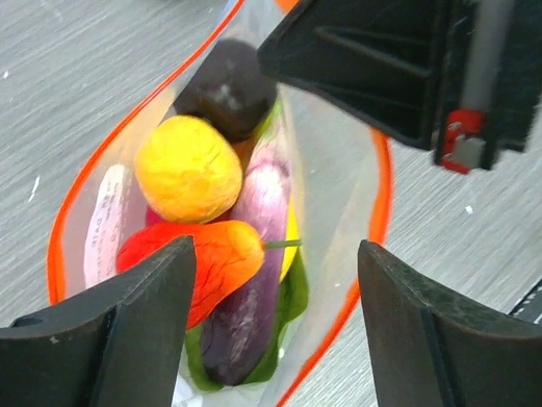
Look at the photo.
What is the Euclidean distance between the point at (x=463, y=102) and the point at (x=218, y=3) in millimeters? 409 millimeters
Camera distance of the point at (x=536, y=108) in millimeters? 86 millimeters
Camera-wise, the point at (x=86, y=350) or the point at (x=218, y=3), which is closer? the point at (x=86, y=350)
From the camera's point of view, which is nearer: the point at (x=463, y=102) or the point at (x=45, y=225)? the point at (x=463, y=102)
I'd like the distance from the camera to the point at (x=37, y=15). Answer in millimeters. 421 millimeters
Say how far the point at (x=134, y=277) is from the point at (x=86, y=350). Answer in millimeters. 40 millimeters
